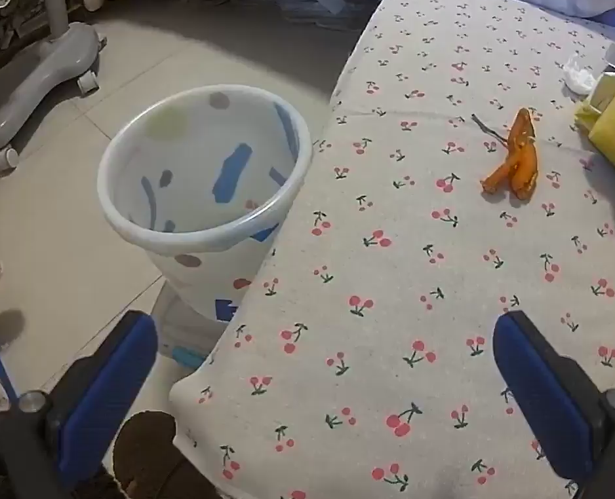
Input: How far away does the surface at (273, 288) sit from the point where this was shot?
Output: Measured from the camera, the surface at (273, 288) is 239 mm away.
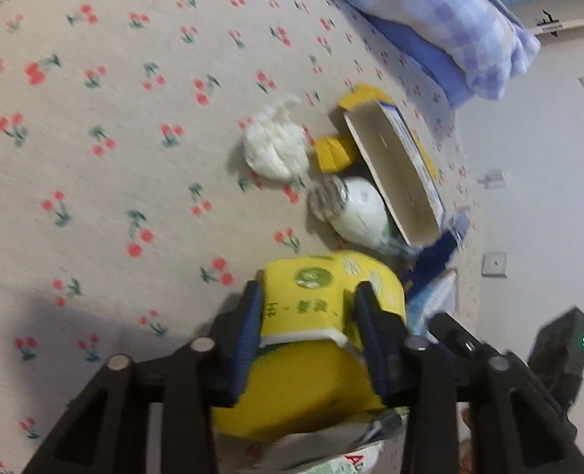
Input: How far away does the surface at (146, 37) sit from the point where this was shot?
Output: Measured from the camera, the surface at (146, 37) is 104 mm away.
